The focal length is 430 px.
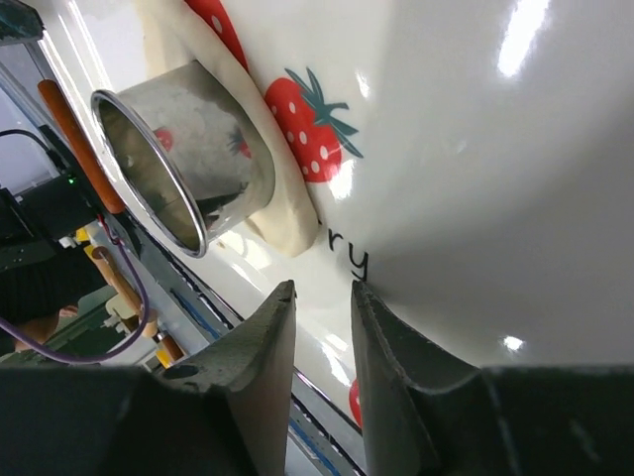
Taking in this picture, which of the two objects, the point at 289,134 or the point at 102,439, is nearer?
the point at 102,439

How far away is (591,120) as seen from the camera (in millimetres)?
64

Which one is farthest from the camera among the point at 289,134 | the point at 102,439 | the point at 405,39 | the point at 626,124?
the point at 289,134

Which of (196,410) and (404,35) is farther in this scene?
(404,35)

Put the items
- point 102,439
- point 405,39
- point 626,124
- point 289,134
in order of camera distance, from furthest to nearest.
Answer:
point 289,134 → point 405,39 → point 626,124 → point 102,439

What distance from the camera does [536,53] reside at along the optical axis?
65 mm

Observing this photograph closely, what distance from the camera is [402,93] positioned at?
8.9 centimetres

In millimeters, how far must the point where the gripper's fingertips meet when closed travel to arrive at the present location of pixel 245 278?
107

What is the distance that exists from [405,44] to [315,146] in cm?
4.6

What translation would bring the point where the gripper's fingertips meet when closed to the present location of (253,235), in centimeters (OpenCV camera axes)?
(-3.2, -1.9, 4.9)

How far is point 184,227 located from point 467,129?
110 millimetres

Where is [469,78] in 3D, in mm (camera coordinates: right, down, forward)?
(27, -28, 76)

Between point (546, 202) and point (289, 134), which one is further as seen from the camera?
point (289, 134)

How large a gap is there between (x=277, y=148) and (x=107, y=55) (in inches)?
5.32

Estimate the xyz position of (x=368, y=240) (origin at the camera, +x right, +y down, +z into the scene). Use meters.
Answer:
(0.016, 0.001, 0.130)

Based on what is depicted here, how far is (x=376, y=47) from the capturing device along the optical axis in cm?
8.7

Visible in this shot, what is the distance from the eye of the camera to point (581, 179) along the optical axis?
0.231 feet

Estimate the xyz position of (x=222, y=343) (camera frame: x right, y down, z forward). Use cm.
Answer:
(-2.0, 2.2, 9.1)

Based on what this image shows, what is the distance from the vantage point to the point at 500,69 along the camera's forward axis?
70 mm

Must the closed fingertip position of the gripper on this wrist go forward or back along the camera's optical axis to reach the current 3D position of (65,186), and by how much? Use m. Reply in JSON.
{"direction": "forward", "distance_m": 0.327}

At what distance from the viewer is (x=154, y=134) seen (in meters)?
0.12

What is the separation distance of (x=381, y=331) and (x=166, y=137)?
0.08 metres

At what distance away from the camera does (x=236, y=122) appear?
129 millimetres

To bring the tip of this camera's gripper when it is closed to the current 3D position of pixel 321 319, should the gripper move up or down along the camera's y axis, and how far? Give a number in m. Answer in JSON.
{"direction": "down", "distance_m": 0.019}

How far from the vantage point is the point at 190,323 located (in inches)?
20.63

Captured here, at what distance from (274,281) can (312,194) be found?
82 mm

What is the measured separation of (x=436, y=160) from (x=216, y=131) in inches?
2.61
